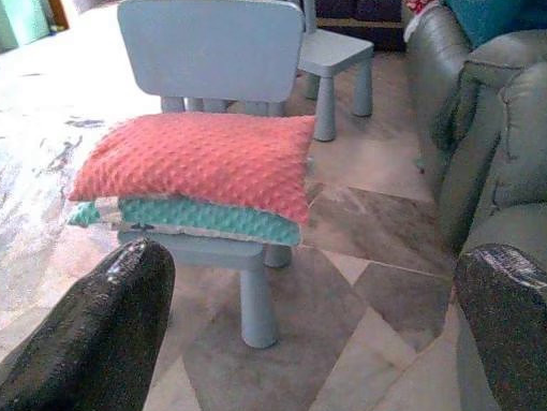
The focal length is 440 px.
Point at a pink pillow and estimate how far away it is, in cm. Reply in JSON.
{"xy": [228, 159], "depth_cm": 76.0}
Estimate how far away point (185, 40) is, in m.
0.86
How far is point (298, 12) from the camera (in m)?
0.81
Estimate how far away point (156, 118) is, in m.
0.88
